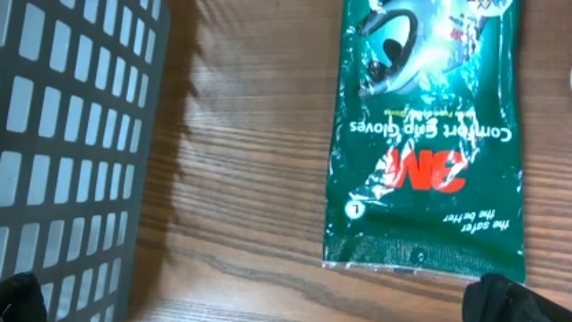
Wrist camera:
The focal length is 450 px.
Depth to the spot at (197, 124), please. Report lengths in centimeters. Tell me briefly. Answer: 39.3 cm, roughly.
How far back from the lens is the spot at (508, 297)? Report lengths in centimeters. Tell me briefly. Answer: About 8.7 cm.
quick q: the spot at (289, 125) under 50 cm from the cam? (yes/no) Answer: yes
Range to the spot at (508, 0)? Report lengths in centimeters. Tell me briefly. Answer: About 32.8 cm from the camera.
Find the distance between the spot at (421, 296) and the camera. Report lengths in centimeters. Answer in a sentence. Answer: It's roughly 34.8 cm from the lens.
